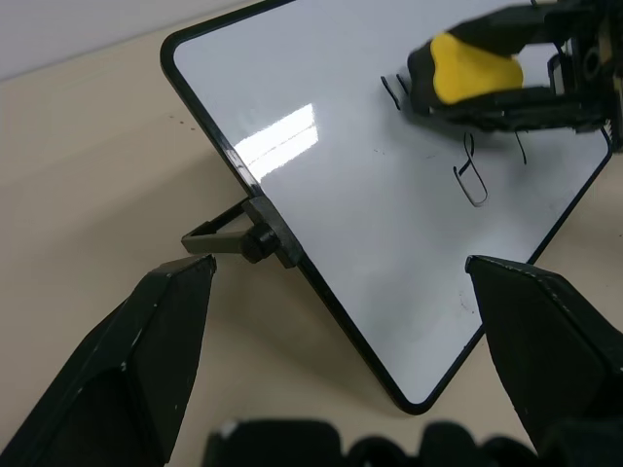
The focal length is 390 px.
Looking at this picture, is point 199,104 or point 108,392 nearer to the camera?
point 108,392

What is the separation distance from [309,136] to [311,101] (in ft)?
0.05

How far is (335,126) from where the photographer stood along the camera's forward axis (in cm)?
16.8

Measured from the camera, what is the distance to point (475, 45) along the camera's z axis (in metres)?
0.17

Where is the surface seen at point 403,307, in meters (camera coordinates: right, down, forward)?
(0.042, 0.033, 0.174)

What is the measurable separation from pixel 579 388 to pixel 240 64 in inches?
5.81

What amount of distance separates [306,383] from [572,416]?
0.15 meters

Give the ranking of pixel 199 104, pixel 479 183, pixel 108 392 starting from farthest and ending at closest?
1. pixel 479 183
2. pixel 199 104
3. pixel 108 392

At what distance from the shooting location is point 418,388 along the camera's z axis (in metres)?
0.17

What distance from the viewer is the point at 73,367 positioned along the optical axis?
2.31 inches

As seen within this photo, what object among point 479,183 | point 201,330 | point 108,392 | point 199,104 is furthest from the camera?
point 479,183

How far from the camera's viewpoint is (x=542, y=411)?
0.237 ft

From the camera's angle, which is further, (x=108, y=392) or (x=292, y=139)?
(x=292, y=139)

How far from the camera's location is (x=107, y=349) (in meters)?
0.06

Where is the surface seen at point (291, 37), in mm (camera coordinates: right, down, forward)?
(-9, -85, 164)

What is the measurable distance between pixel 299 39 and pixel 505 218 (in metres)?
0.14

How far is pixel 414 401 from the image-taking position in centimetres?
17.1

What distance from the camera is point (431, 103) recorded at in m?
0.17

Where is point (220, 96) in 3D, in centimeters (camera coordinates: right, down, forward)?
(-3.5, -5.3, 14.6)

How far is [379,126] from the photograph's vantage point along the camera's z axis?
17.9cm

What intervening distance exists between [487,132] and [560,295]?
6.36 inches

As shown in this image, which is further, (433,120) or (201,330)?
(433,120)

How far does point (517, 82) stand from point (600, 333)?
0.533 ft
